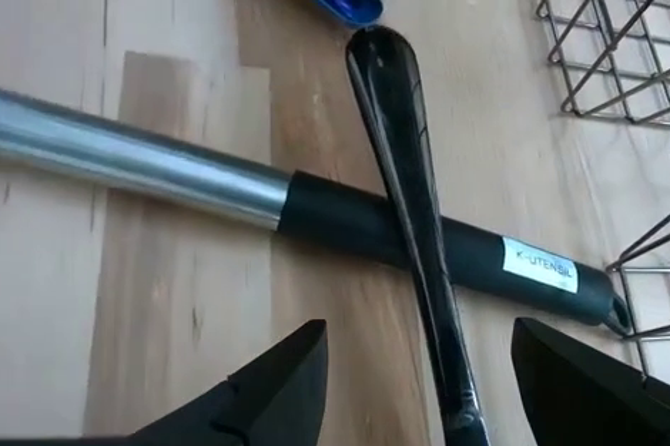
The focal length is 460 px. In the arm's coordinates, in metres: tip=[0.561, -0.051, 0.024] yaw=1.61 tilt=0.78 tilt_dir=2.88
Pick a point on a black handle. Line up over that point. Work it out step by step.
Black handle: pixel (421, 214)
Going straight down, the gripper lands at: (422, 336)
Gap right in the picture ≈ -0.003 m
Gap up in the picture ≈ 0.028 m
Picture right, in the arm's axes = (cos(yaw), sin(yaw)) = (cos(1.61), sin(1.61)) = (-0.039, 0.999)
Picture up, in the arm's axes = (-sin(yaw), cos(yaw)) = (-0.999, -0.039)
Move = gap right × picture right + gap up × picture up = -0.003 × (-0.039, 0.999) + 0.028 × (-0.999, -0.039) = (-0.028, -0.004) m
Goal = tip + move = (0.561, -0.051) + (-0.028, -0.004) = (0.533, -0.055) m
Length of the move = √((-0.028)² + (-0.004)²) = 0.028 m
Lined up before moving (within 0.02 m)? 0.028 ≥ 0.02, so no
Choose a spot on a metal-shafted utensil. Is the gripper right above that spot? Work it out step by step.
Metal-shafted utensil: pixel (204, 180)
Going straight down, the gripper lands at: (422, 336)
Gap right in the picture ≈ -0.055 m
Gap up in the picture ≈ 0.031 m
Picture right, in the arm's axes = (cos(yaw), sin(yaw)) = (cos(1.61), sin(1.61)) = (-0.039, 0.999)
Picture up, in the arm's axes = (-sin(yaw), cos(yaw)) = (-0.999, -0.039)
Move = gap right × picture right + gap up × picture up = -0.055 × (-0.039, 0.999) + 0.031 × (-0.999, -0.039) = (-0.029, -0.056) m
Goal = tip + move = (0.561, -0.051) + (-0.029, -0.056) = (0.532, -0.107) m
Length of the move = √((-0.029)² + (-0.056)²) = 0.063 m
Lined up (within 0.02 m)? 0.063 ≥ 0.02, so no
